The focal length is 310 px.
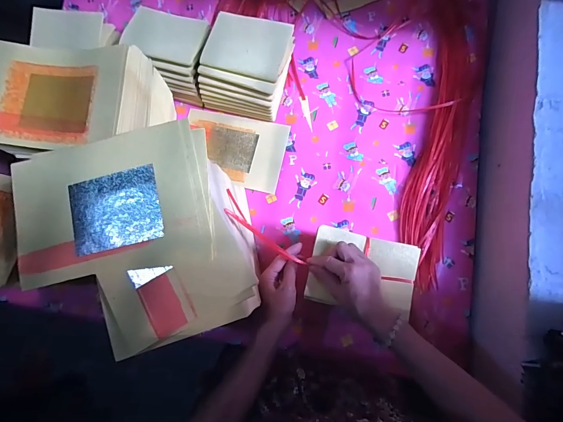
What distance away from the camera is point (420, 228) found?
0.600m

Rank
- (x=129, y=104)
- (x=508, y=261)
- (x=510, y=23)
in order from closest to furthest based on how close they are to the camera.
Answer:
(x=129, y=104), (x=508, y=261), (x=510, y=23)

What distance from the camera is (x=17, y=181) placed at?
1.252 feet

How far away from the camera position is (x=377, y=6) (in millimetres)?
690

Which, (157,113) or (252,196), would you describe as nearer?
(157,113)

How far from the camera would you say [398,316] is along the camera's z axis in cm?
43.3

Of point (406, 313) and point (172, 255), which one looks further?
point (406, 313)

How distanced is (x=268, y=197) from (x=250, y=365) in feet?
1.059

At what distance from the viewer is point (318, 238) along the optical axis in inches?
20.06

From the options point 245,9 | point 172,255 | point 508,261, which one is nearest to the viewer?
point 172,255

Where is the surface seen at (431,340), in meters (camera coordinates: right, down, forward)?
(0.276, 0.238, 0.573)

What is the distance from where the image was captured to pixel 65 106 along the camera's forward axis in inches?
18.23

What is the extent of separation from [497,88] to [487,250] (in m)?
0.324

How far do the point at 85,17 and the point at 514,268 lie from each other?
89.5 cm

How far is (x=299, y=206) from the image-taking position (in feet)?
2.109

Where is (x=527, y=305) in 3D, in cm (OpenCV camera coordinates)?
(36.5, 14.0, 46.1)

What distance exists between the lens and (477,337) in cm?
56.7

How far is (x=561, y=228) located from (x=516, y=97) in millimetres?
250

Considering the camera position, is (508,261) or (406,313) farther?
(508,261)

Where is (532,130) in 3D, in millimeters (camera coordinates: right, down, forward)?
(410, -131, 504)

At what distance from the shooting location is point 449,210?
609mm

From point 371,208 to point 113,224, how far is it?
46.2 cm

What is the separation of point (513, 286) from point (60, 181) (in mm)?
667
